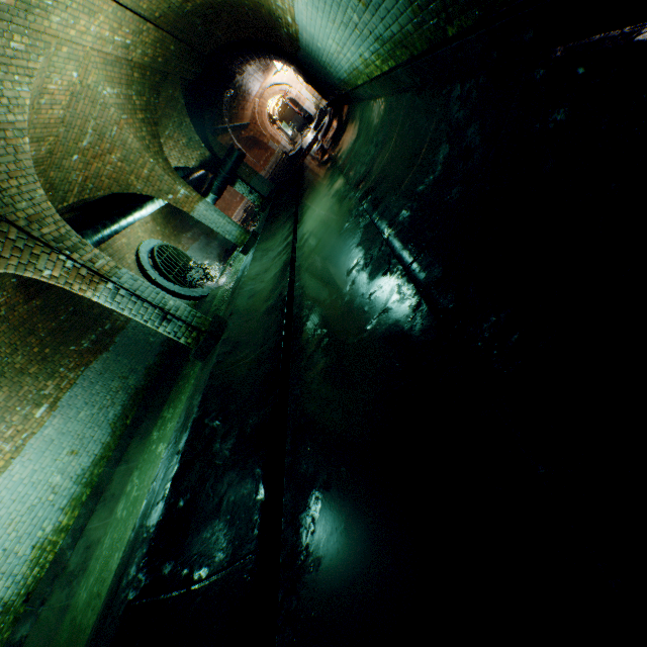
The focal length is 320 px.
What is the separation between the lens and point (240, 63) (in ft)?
47.7

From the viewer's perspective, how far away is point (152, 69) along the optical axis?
26.6ft

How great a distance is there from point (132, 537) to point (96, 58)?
7.91 meters

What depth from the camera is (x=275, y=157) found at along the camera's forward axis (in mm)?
30531

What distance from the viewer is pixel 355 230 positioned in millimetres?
4266

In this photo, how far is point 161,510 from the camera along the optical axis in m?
2.95

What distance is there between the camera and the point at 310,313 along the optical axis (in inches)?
156

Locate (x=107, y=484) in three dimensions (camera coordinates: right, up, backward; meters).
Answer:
(-4.85, -3.62, -7.27)

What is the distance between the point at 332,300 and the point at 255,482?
77.2 inches

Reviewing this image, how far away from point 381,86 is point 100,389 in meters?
9.57

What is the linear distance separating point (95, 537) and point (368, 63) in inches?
377

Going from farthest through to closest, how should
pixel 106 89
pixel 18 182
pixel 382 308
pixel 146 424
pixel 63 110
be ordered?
pixel 146 424 → pixel 106 89 → pixel 63 110 → pixel 18 182 → pixel 382 308

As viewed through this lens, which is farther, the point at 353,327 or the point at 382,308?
the point at 353,327

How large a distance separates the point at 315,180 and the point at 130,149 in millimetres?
4860

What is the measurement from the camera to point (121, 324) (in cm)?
1069

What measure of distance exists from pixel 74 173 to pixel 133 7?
3.50 meters

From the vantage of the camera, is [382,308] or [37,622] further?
[37,622]

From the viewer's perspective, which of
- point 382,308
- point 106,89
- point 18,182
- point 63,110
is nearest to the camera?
point 382,308

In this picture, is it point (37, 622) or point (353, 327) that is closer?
point (353, 327)

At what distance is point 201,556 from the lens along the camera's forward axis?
7.96 feet

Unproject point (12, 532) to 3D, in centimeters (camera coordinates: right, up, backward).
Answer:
(-566, -380, -589)

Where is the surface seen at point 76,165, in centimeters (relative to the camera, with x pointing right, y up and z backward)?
(-550, 352, -720)

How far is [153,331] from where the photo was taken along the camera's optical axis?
11391mm
